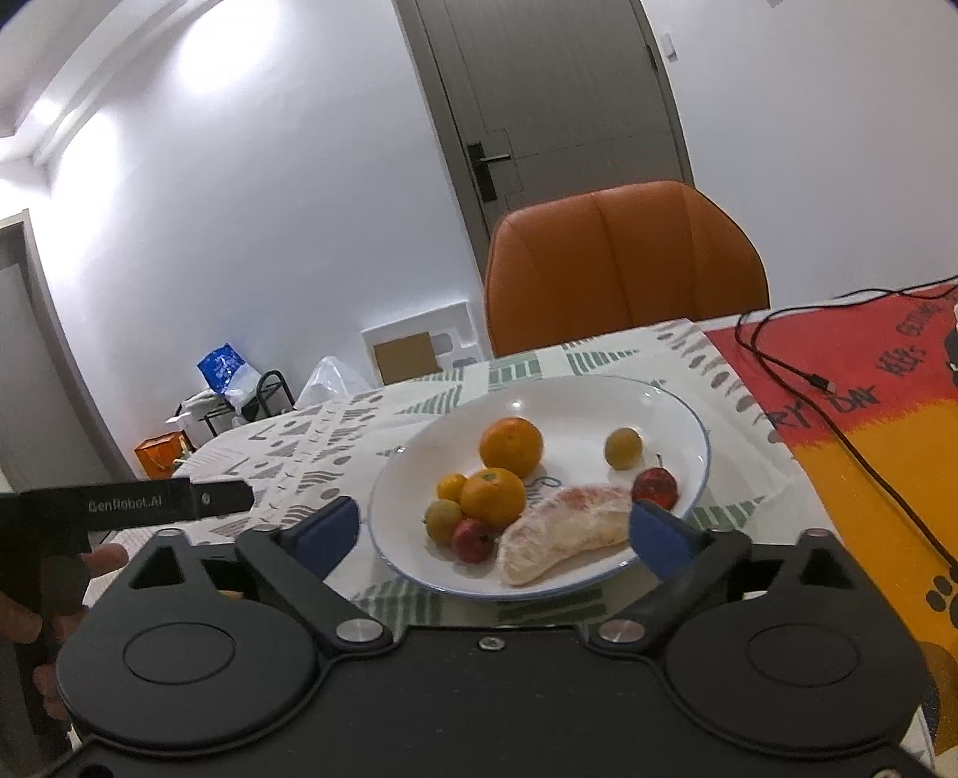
distant one of the pale pink pomelo segment, the small yellow-orange fruit:
small yellow-orange fruit
the pale pink pomelo segment actual length (m):
0.078
the white plate camera range (m):
0.250
